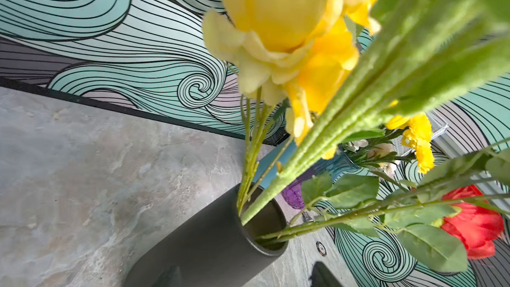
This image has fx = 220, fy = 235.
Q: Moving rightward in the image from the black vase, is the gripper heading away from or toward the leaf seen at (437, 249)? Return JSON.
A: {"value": "toward"}
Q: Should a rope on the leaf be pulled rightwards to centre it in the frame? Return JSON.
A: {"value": "no"}
